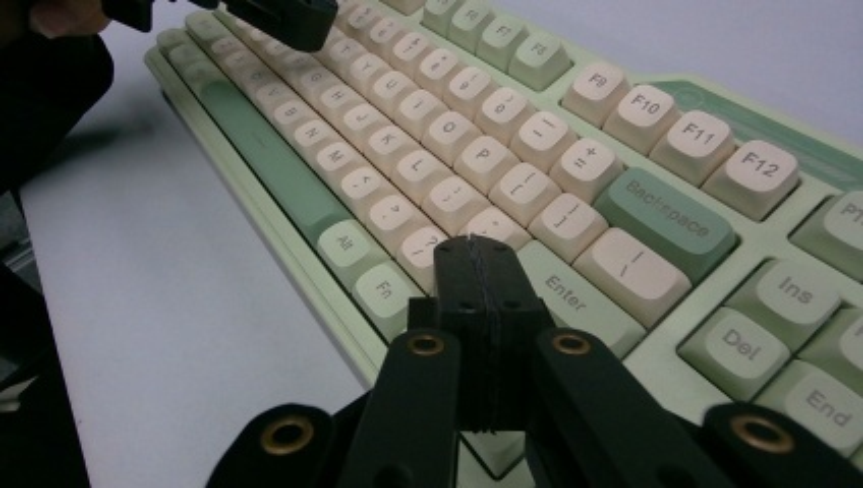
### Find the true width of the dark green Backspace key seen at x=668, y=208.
Approximately 0.7 inches.

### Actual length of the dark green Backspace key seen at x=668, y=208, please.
Approximately 1.4 inches.

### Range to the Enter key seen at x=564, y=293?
Approximately 4.8 inches.

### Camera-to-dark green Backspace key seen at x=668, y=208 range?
Approximately 4.9 inches.

